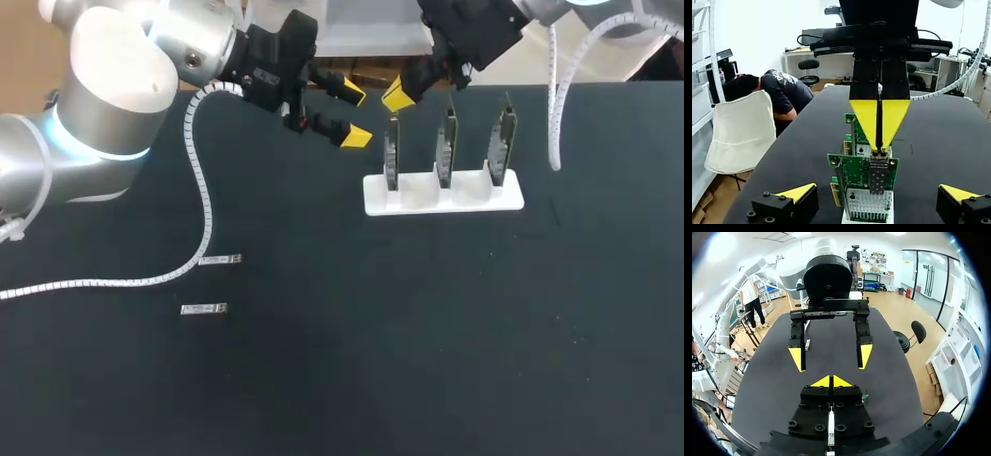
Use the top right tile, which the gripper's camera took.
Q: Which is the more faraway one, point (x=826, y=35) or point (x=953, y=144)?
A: point (x=953, y=144)
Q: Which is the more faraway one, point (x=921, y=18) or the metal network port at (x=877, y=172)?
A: point (x=921, y=18)
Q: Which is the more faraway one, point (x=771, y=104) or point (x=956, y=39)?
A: point (x=956, y=39)
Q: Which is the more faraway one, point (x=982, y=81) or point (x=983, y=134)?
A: point (x=982, y=81)
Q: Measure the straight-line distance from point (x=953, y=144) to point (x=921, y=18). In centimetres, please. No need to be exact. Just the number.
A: 275
